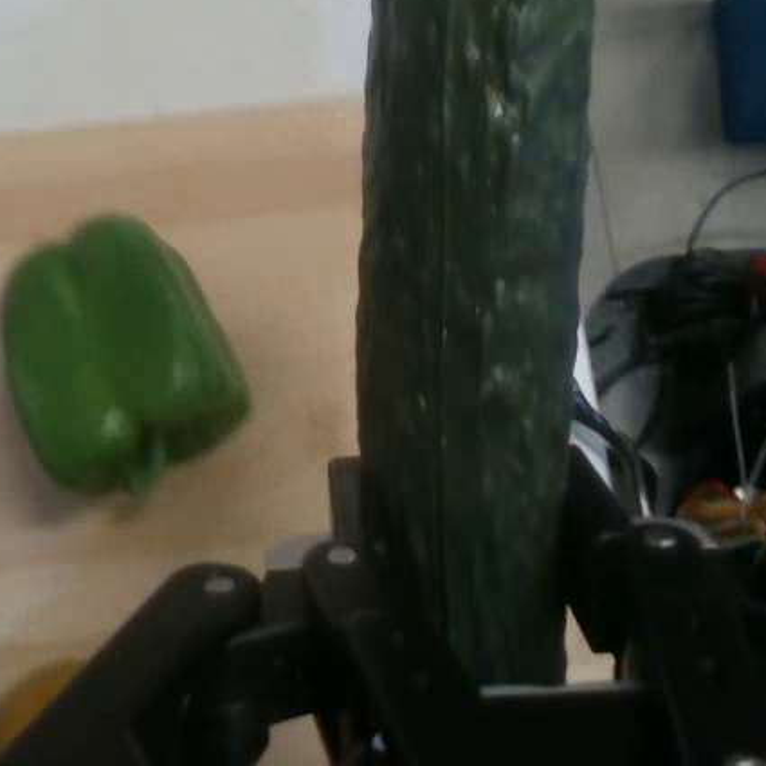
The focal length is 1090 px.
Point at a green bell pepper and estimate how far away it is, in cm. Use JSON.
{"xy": [125, 377], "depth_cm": 32.5}
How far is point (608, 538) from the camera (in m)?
0.141
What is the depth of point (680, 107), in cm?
102.1
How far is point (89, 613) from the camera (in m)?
0.367
